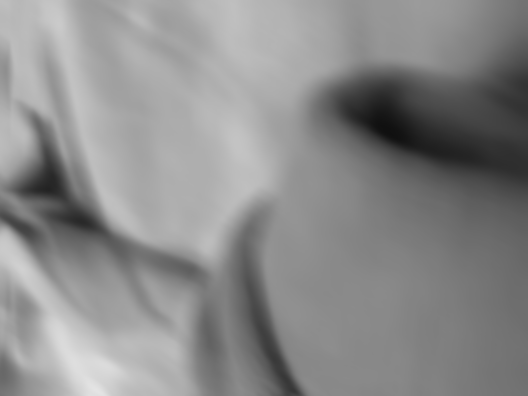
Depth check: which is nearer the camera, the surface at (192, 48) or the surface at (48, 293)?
surface at (192, 48)
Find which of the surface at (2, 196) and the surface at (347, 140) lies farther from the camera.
surface at (2, 196)
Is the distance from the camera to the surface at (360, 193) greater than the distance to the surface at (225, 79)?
No.
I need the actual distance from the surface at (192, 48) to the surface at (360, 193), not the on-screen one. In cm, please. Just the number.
5.8
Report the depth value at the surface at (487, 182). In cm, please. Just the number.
6.6
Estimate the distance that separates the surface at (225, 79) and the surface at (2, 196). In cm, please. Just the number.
7.6
